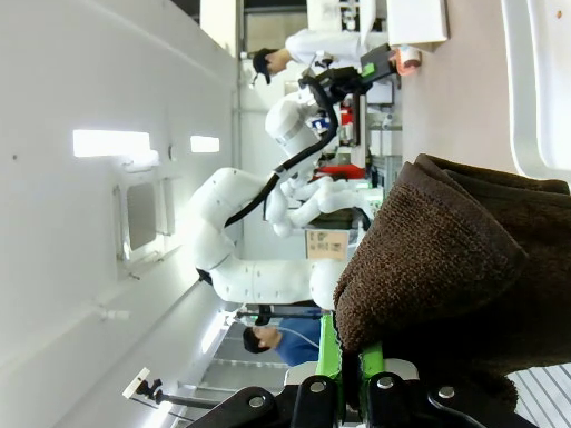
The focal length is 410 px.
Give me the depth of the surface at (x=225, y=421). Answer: 0.09 m
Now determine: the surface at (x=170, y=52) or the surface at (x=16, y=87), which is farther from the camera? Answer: the surface at (x=170, y=52)
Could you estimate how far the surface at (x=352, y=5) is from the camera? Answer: 4.60 m
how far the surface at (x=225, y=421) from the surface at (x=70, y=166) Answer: 2.56 m
